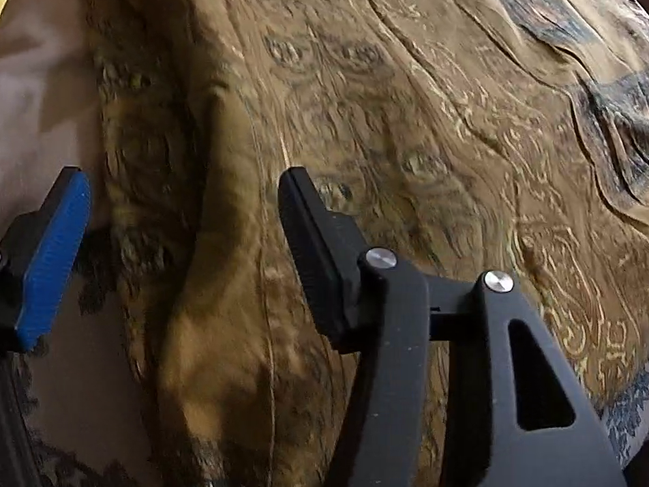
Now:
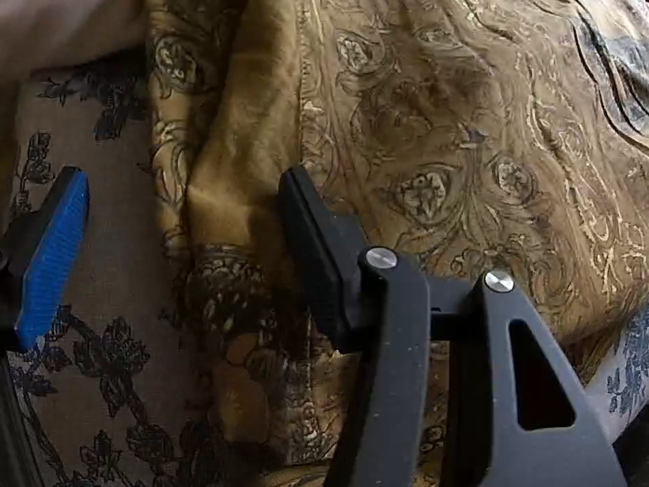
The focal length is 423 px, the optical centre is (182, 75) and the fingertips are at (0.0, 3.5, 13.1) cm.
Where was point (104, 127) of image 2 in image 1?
[87, 301]
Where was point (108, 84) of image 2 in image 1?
[86, 257]
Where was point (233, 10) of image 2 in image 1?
[199, 182]
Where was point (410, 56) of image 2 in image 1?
[391, 194]
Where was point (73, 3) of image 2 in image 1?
[39, 193]
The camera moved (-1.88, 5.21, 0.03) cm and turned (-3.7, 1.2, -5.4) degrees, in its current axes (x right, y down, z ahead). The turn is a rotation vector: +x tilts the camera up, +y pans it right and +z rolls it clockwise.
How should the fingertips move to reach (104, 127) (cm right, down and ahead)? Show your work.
Same point in image 1: (87, 301)
Lens distortion: too large to triangulate
Depth ≈ 13.7 cm
Right of the camera = (x - centre x) × depth / focal length = (104 - 182) × 13.7 / 423 = -2.5 cm
Down from the camera = (y - centre y) × depth / focal length = (127 - 75) × 13.7 / 423 = 1.7 cm
Offset = (right, down, depth) - fingertips = (-2.5, 1.7, 13.7) - (0.0, 3.5, 13.1) = (-2.5, -1.8, 0.6) cm
Between the fingers? maybe
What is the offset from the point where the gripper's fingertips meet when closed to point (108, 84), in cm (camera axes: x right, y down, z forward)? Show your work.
Same point in image 1: (86, 257)
Lens distortion: too large to triangulate
Depth ≈ 14.8 cm
Right of the camera = (x - centre x) × depth / focal length = (108 - 182) × 14.8 / 423 = -2.6 cm
Down from the camera = (y - centre y) × depth / focal length = (84 - 75) × 14.8 / 423 = 0.3 cm
Offset = (right, down, depth) - fingertips = (-2.6, 0.3, 14.8) - (0.0, 3.5, 13.1) = (-2.6, -3.2, 1.7) cm
Between the fingers? no
